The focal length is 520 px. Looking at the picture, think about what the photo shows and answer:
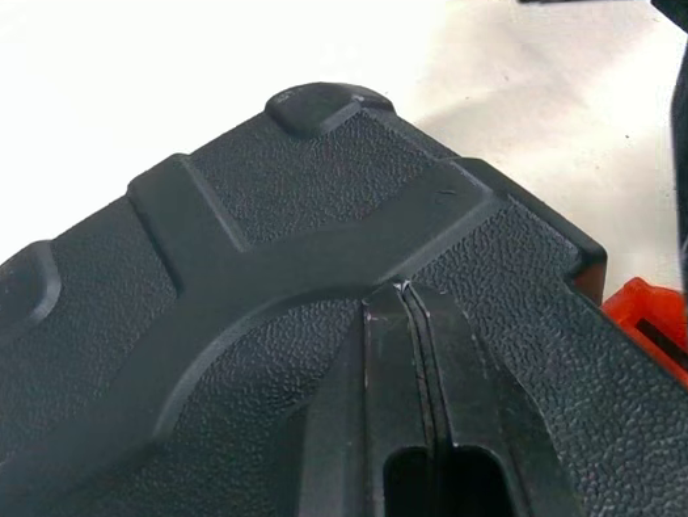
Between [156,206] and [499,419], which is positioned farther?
[156,206]

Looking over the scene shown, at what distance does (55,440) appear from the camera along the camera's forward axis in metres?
0.102

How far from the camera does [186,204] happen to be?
132mm

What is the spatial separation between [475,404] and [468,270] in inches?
1.88

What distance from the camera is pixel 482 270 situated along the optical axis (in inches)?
4.24

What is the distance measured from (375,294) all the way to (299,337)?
0.017 metres

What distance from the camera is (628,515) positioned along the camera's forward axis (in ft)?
0.238

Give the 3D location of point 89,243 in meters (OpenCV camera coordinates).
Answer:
(-0.067, -0.004, 0.137)

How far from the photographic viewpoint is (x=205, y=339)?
105mm

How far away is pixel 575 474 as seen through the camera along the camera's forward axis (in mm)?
77

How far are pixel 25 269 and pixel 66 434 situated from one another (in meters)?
0.055

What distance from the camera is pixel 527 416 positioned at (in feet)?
0.219

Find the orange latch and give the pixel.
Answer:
(655, 344)

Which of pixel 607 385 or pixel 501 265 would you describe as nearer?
pixel 607 385

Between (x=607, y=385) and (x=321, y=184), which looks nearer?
(x=607, y=385)

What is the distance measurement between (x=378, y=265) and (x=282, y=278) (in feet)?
0.067

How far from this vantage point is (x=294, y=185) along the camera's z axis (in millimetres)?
130

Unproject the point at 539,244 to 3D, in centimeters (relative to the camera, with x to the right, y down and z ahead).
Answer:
(4.1, -0.3, 10.7)
